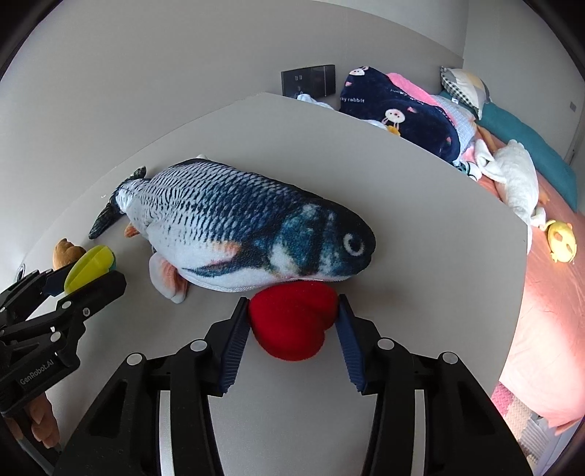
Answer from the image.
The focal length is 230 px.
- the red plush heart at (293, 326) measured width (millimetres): 41
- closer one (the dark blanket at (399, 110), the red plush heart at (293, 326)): red plush heart
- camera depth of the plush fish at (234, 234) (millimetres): 109
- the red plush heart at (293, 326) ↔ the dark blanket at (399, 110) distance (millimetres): 466
